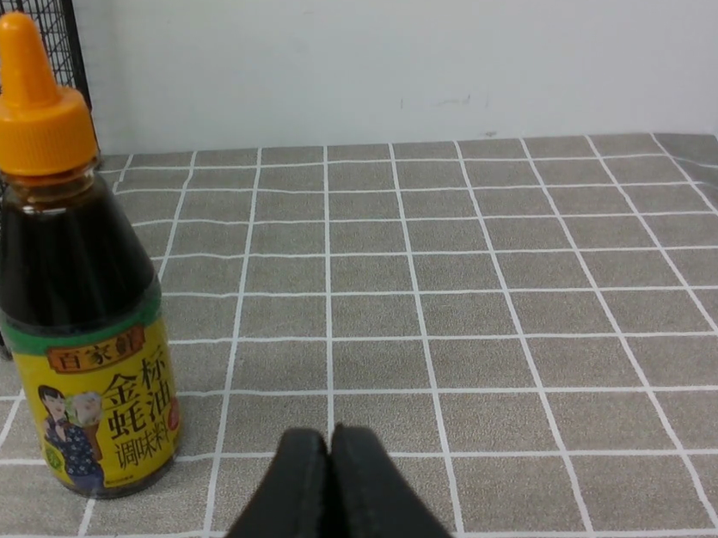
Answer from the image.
In this image, which is closer: the spot at 317,325 or the spot at 351,186? The spot at 317,325, by the look of it.
In this image, which is closer: the spot at 260,308 or the spot at 115,321? The spot at 115,321, by the look of it.
In this image, which is closer: the spot at 49,85 or the spot at 449,223? The spot at 49,85, by the look of it.
